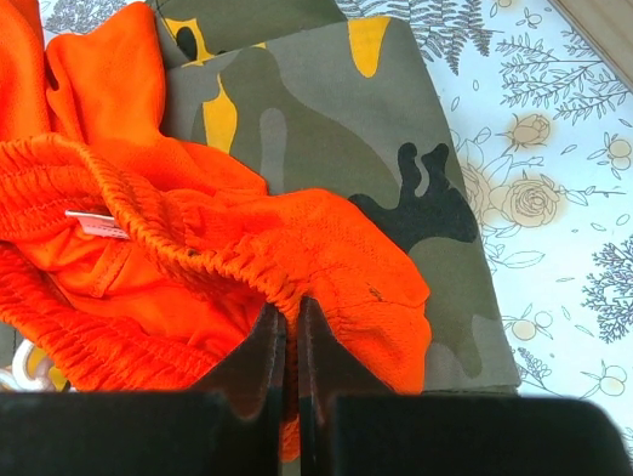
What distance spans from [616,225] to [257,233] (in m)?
0.186

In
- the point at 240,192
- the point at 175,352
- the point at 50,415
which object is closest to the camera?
the point at 50,415

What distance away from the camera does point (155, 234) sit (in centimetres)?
15.3

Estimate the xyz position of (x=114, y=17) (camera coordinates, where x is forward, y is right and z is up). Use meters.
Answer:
(0.257, -0.111, 0.120)

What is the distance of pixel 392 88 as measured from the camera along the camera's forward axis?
0.251 meters

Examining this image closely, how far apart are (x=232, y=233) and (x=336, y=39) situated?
5.00 inches

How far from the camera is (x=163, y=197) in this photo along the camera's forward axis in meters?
0.190

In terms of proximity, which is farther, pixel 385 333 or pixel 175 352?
pixel 175 352

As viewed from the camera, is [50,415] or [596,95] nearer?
[50,415]

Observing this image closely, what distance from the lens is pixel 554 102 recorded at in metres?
0.262

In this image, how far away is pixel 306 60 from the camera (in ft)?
0.830

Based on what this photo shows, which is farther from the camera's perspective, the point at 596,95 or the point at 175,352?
the point at 596,95

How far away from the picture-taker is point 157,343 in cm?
18.8

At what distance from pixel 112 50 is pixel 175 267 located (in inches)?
6.25

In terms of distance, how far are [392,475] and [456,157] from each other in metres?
0.238

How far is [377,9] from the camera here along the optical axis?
28.9 cm

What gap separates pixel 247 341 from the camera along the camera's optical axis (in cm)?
10.5

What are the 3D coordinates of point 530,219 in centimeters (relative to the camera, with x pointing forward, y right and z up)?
(25.5, 11.3, 1.0)

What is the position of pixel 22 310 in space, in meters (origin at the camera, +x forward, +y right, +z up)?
(0.187, -0.119, -0.029)

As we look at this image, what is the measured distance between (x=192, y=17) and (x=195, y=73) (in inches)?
1.24

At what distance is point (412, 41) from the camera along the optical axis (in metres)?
0.260

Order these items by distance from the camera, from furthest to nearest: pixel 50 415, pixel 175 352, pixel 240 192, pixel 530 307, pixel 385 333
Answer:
pixel 530 307, pixel 240 192, pixel 175 352, pixel 385 333, pixel 50 415

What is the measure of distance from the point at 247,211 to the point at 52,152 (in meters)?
0.079
